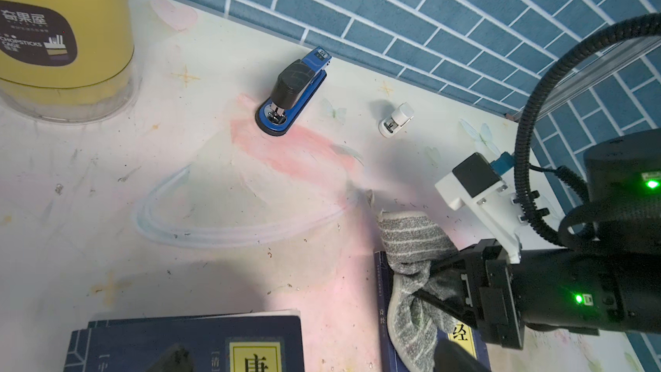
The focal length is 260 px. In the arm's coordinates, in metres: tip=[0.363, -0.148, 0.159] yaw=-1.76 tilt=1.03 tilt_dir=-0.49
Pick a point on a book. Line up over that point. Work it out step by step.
Book: pixel (218, 364)
Spot straight below the gripper: (257, 347)
Error right in the picture ~ -0.020 m
Error up in the picture ~ -0.008 m
Picture right, in the arm's axes = (cos(yaw), sin(yaw)) = (cos(-1.76), sin(-1.76)) = (-0.188, -0.982)
Picture up, in the arm's axes = (-sin(yaw), cos(yaw)) = (0.982, -0.188)
Move = error right * picture right + error up * picture up = -0.020 * (-0.188, -0.982) + (-0.008) * (0.982, -0.188) = (-0.004, 0.021) m
New position = tip + move = (0.363, -0.148) + (-0.004, 0.021) = (0.359, -0.127) m
Distance to move = sqrt((-0.004)**2 + 0.021**2) = 0.021 m
Lined up to begin with (within 0.02 m)? 0.021 >= 0.02, so no
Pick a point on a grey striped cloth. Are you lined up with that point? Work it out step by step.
Grey striped cloth: pixel (415, 241)
Spot straight below the gripper: (257, 347)
Error right in the picture ~ 0.153 m
Error up in the picture ~ 0.086 m
Picture right, in the arm's axes = (cos(yaw), sin(yaw)) = (cos(-1.76), sin(-1.76)) = (-0.188, -0.982)
Picture up, in the arm's axes = (-sin(yaw), cos(yaw)) = (0.982, -0.188)
Move = error right * picture right + error up * picture up = 0.153 * (-0.188, -0.982) + 0.086 * (0.982, -0.188) = (0.056, -0.166) m
New position = tip + move = (0.363, -0.148) + (0.056, -0.166) = (0.419, -0.314) m
Distance to move = sqrt(0.056**2 + (-0.166)**2) = 0.175 m
Lined up (within 0.02 m)? 0.175 >= 0.02, so no
